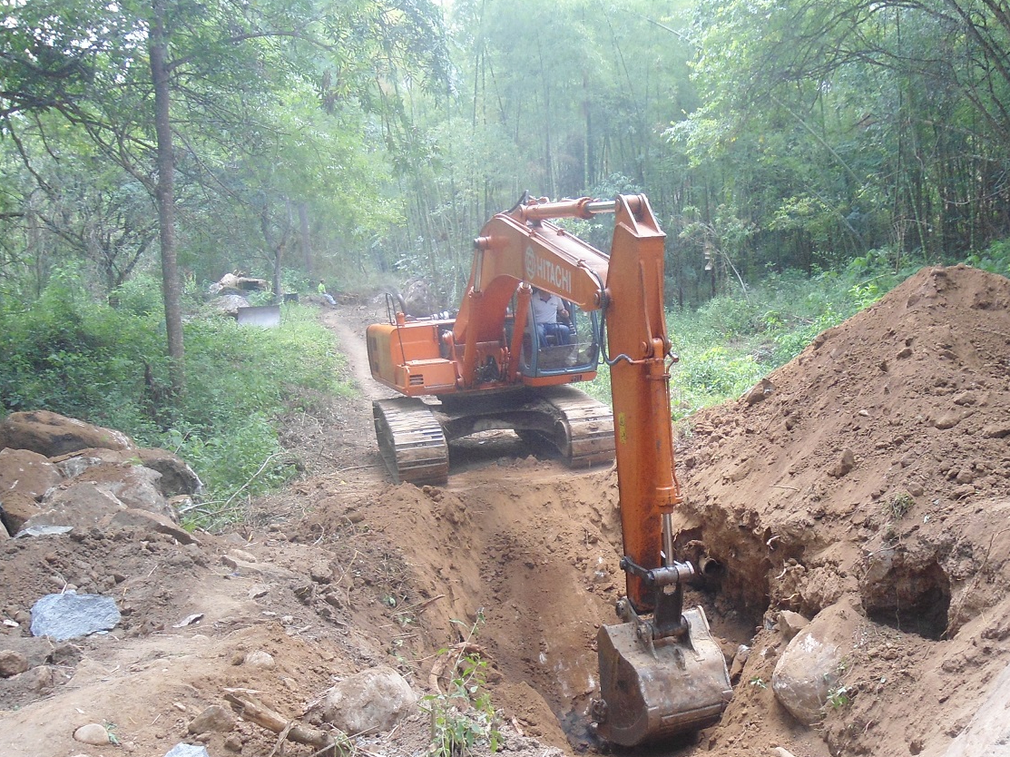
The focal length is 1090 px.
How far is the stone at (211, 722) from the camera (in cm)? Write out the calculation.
Opposite edges: (187, 725), (235, 721)
Physical size ≈ 20.7 cm
Size in the image = √((235 − 187)² + (725 − 721)²) = 48 px
Depth = focal length × physical size ÷ size in the image = 1090 × 20.7 ÷ 48 = 470.1 cm
